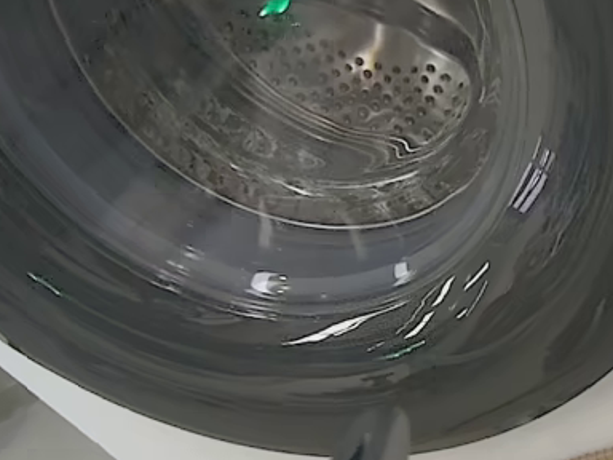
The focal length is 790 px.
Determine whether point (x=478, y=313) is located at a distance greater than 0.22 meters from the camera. Yes.
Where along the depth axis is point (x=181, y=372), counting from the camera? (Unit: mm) ~500 millimeters.
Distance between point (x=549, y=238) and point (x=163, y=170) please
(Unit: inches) ~9.6 inches.
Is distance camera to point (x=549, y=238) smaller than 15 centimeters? No.
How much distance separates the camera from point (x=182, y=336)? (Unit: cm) ~49.4 centimeters.
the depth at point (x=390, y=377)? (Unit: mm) ~451 millimeters.
